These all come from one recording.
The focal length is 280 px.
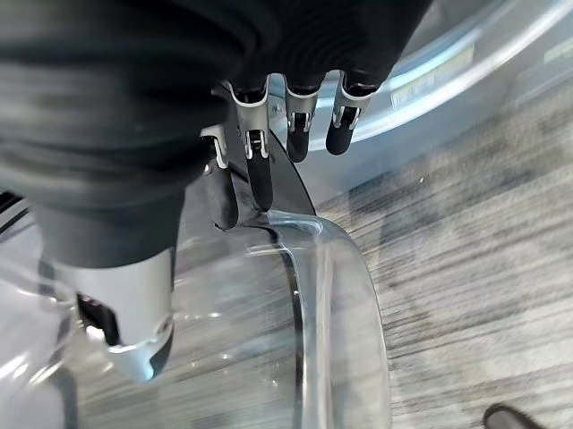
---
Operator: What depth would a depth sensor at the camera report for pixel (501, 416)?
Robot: 41.6 cm
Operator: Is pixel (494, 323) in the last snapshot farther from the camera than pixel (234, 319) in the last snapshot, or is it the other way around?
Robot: pixel (494, 323) in the last snapshot
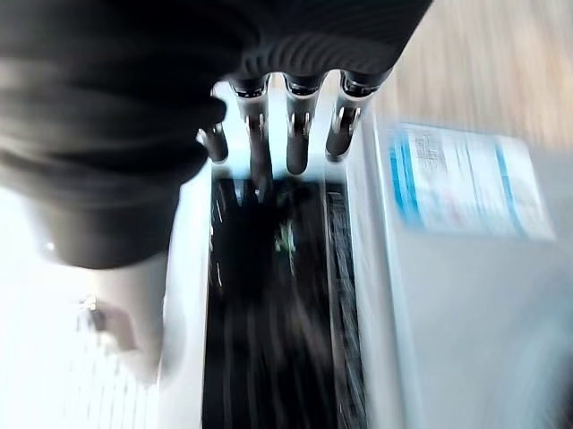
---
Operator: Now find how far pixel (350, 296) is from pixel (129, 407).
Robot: 12.1 cm
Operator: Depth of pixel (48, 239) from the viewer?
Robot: 6.3 cm
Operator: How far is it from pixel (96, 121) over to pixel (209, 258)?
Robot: 10.0 cm
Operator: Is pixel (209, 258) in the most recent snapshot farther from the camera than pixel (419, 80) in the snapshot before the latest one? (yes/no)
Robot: no
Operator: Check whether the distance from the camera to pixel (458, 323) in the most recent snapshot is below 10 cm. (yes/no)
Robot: no
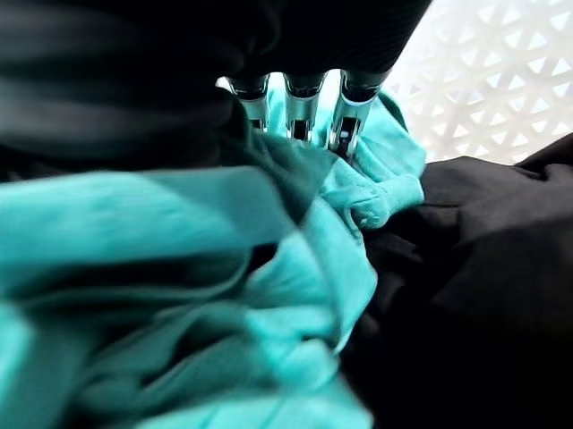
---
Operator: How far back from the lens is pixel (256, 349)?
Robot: 6.5 cm
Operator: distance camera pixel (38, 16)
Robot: 4.1 cm
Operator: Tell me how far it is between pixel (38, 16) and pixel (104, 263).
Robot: 4.0 cm
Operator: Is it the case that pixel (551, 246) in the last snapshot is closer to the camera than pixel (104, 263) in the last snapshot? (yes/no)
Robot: no
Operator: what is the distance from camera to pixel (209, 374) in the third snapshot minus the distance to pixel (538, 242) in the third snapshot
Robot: -5.9 cm
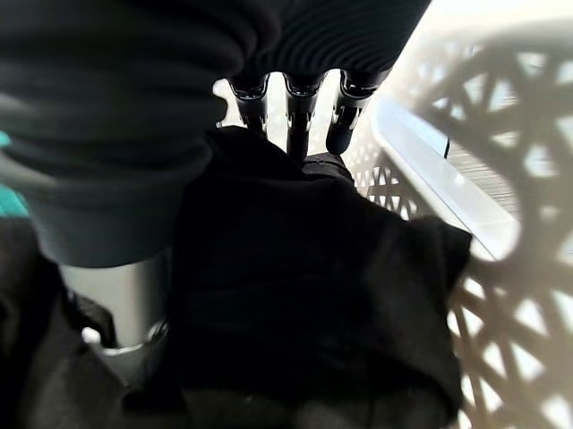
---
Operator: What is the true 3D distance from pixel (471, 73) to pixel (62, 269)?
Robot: 15.9 cm
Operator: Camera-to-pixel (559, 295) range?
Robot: 9.9 cm
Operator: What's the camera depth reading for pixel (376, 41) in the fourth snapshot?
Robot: 7.0 cm
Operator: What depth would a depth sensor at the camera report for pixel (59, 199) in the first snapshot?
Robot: 5.0 cm
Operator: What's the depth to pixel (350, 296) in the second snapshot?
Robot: 14.4 cm
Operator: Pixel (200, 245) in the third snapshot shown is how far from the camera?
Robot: 6.0 cm
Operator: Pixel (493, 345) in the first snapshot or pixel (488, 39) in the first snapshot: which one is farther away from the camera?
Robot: pixel (493, 345) in the first snapshot
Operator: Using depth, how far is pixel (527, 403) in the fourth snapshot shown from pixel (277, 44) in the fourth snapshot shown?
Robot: 15.5 cm
